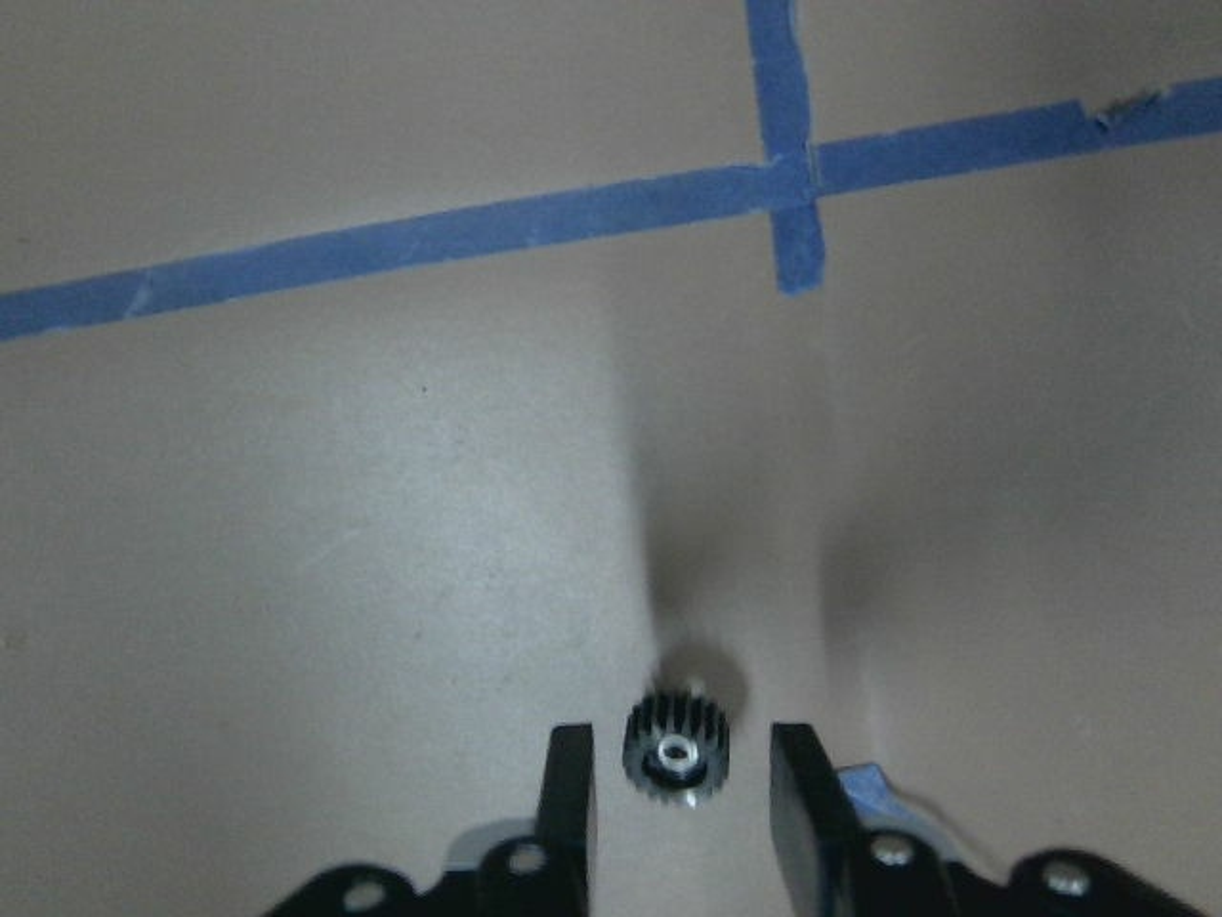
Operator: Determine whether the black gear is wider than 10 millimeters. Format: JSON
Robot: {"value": true}
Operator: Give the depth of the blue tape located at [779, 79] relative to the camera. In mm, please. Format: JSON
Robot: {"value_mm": 171}
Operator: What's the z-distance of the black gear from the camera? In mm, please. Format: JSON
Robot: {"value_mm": 184}
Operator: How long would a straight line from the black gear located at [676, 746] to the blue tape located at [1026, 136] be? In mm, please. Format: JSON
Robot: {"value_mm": 138}
